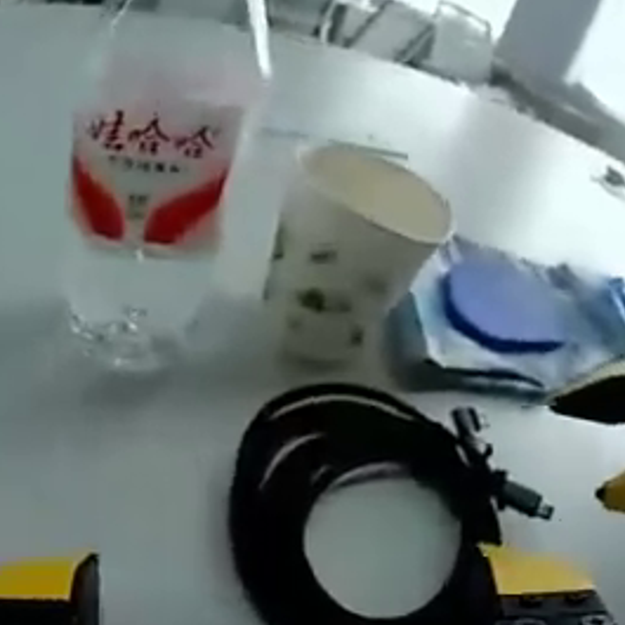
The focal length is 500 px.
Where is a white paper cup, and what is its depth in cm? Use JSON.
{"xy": [364, 222], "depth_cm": 16.4}
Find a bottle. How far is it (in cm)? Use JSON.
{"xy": [163, 119], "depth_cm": 11.9}
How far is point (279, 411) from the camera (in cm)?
18.6
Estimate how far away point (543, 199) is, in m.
0.559
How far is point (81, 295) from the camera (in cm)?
16.6
